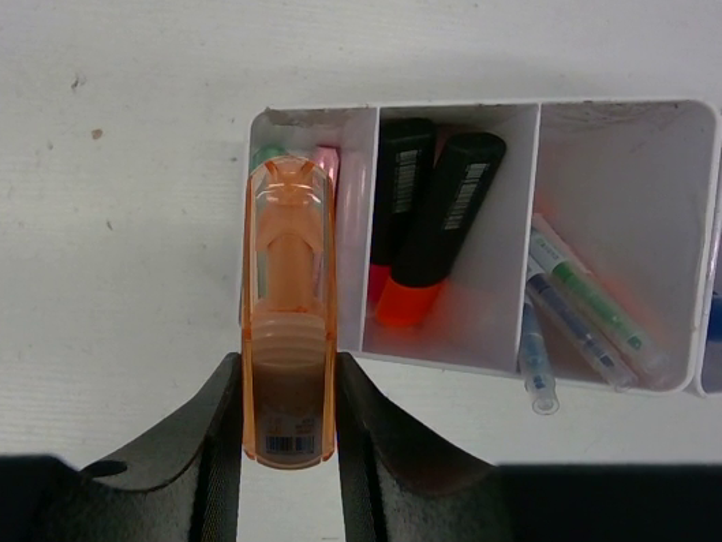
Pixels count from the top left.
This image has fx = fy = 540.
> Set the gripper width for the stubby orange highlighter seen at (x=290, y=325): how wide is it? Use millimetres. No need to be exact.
The stubby orange highlighter seen at (x=290, y=325) is roughly 23 millimeters across.
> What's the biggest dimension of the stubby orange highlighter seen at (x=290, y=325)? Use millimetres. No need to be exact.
The actual length of the stubby orange highlighter seen at (x=290, y=325) is close to 76 millimeters.
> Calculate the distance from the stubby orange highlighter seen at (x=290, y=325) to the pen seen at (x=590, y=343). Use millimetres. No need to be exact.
The 3D distance between the stubby orange highlighter seen at (x=290, y=325) and the pen seen at (x=590, y=343) comes to 119 millimeters.
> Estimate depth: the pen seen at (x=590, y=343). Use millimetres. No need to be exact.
From the look of it, the pen seen at (x=590, y=343) is 186 millimeters from the camera.
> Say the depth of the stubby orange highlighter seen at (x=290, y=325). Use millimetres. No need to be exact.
The stubby orange highlighter seen at (x=290, y=325) sits 129 millimeters from the camera.
